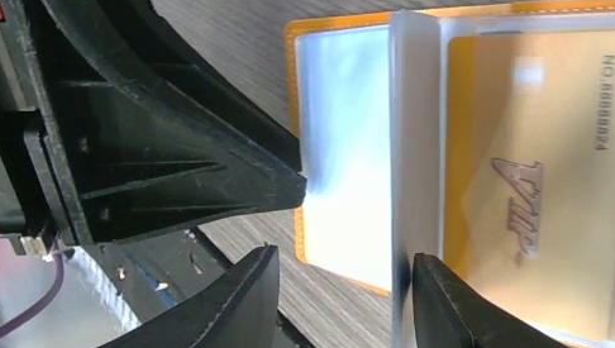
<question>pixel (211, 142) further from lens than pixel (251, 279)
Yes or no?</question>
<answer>yes</answer>
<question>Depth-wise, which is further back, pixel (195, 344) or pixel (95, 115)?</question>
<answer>pixel (95, 115)</answer>
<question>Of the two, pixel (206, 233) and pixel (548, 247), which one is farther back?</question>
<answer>pixel (206, 233)</answer>
